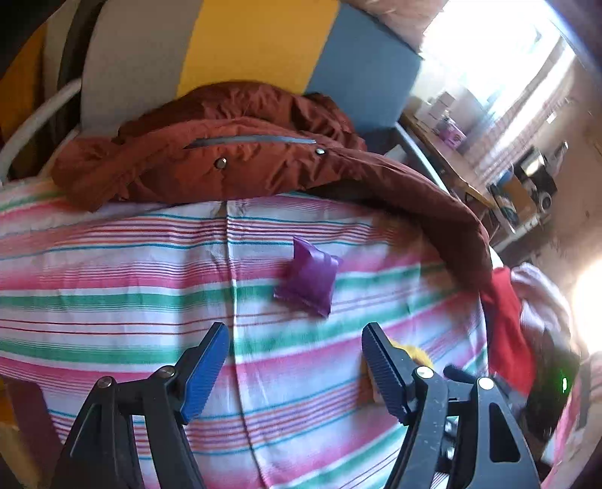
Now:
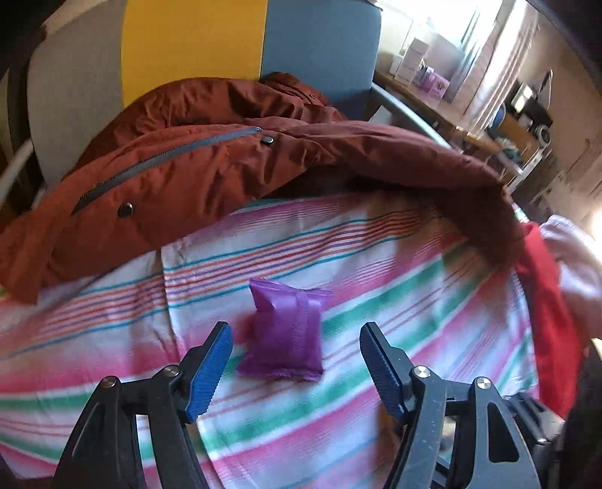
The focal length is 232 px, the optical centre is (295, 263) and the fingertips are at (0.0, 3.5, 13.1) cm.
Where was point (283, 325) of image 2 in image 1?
[314, 267]
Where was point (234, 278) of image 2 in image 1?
[277, 236]
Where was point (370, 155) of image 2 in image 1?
[384, 181]
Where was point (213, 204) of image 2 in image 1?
[277, 182]
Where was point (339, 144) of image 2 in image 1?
[366, 168]
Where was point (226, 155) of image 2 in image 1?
[293, 152]
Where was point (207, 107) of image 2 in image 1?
[274, 111]
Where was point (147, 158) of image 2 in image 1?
[243, 134]
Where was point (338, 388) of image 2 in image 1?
[337, 329]
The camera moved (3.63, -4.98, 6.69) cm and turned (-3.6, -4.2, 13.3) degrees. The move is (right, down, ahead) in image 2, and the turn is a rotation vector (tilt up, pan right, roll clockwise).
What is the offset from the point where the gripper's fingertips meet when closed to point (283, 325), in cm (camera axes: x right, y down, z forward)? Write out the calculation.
Match in image 1: (314, 267)
Lens distortion: small
Corrected for the turn = (314, 267) rotated by (3.6, 4.2, -13.3) degrees = (330, 246)
Disparity in y = 246 - 325 = -79 px
Pixels from centre = 246 - 263 = -17 px
Depth = (focal length * move down - pixels from centre * move ahead) / disparity = (232 * (-4.98) - (-17) * 6.69) / (-79) = (-1155.36 - (-113.73)) / (-79) = -1041.63 / (-79) = 13.2 cm
Right of the camera = (x - centre x) * depth / focal length = (283 - 295) * 13.2 / 232 = -0.7 cm
Down from the camera = (y - centre y) * depth / focal length = (325 - 263) * 13.2 / 232 = 3.5 cm
Offset = (right, down, depth) - fingertips = (-0.7, 3.5, 13.2) - (0.0, 3.5, 13.1) = (-0.7, 0.0, 0.1) cm
Between the fingers? yes
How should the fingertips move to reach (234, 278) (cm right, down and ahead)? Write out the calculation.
Match in image 1: (277, 236)
Lens distortion: small
Corrected for the turn = (277, 236) rotated by (3.6, 4.2, -13.3) degrees = (286, 224)
Disparity in y = 224 - 278 = -54 px
Pixels from centre = 224 - 263 = -39 px
Depth = (focal length * move down - pixels from centre * move ahead) / disparity = (232 * (-4.98) - (-39) * 6.69) / (-54) = (-1155.36 - (-260.91)) / (-54) = -894.45 / (-54) = 16.6 cm
Right of the camera = (x - centre x) * depth / focal length = (234 - 295) * 16.6 / 232 = -4.4 cm
Down from the camera = (y - centre y) * depth / focal length = (278 - 263) * 16.6 / 232 = 1.1 cm
Offset = (right, down, depth) - fingertips = (-4.4, 1.1, 16.6) - (0.0, 3.5, 13.1) = (-4.4, -2.4, 3.5) cm
Between the fingers? no
